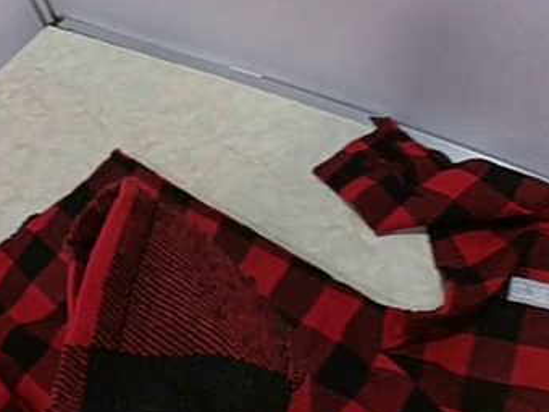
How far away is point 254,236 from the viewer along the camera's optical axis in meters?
0.497

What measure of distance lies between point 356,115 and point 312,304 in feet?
0.719

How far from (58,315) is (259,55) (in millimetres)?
357

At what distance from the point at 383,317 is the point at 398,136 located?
19.5 cm

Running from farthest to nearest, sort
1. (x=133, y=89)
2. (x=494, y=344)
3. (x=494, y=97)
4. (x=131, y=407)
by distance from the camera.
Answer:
(x=133, y=89), (x=494, y=97), (x=494, y=344), (x=131, y=407)

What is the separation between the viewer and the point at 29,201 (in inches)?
22.86

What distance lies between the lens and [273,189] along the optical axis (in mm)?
539

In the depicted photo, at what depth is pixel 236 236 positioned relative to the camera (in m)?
0.506

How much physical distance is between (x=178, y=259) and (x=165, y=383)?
0.087ft

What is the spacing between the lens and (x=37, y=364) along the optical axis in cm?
45.6

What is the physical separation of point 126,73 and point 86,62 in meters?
0.078

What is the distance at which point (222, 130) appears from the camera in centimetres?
59.4

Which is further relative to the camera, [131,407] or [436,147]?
[436,147]

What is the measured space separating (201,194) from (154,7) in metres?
0.271

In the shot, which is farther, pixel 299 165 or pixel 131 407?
pixel 299 165

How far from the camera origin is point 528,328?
0.416 metres

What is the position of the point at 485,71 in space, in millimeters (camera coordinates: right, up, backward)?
(186, 113, -449)

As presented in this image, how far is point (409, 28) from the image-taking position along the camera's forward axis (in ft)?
1.512

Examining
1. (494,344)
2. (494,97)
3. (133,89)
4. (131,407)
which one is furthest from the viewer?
(133,89)

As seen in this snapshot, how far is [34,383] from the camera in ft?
1.464

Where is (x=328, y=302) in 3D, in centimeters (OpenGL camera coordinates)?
(4.5, -8.1, -45.6)

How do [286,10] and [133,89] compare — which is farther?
[133,89]

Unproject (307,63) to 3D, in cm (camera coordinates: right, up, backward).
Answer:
(3.7, 15.2, -57.8)
